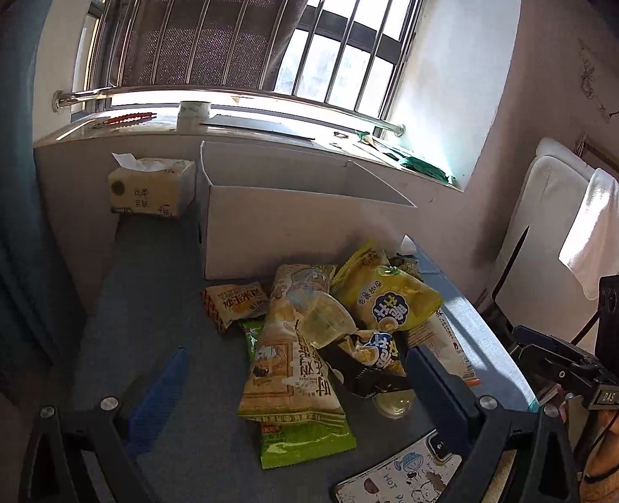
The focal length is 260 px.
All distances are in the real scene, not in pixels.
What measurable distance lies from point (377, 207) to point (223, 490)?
339mm

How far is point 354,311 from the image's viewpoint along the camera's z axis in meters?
0.27

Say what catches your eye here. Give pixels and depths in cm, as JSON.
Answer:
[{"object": "long beige bag", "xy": [292, 360], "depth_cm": 17.6}, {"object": "green packet", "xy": [305, 443], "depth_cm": 16.1}]

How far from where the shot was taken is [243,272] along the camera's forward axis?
307 mm

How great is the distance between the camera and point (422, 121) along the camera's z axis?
89.3cm

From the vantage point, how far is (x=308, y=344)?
19.8cm

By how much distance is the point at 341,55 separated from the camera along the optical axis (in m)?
0.76

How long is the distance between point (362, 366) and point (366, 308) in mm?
90

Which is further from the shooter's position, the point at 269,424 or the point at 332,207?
the point at 332,207

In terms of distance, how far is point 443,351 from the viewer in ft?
0.79

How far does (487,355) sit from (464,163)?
661 millimetres

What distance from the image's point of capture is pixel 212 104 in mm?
794

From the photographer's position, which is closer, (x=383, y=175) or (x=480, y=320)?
(x=480, y=320)

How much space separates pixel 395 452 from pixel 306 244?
0.814ft

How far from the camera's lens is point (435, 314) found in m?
0.27

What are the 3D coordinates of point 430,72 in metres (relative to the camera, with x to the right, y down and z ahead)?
(0.497, -0.739, 0.803)

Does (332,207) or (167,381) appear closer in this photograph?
(167,381)

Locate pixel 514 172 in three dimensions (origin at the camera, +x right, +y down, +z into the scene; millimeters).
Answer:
(798, -324, 755)
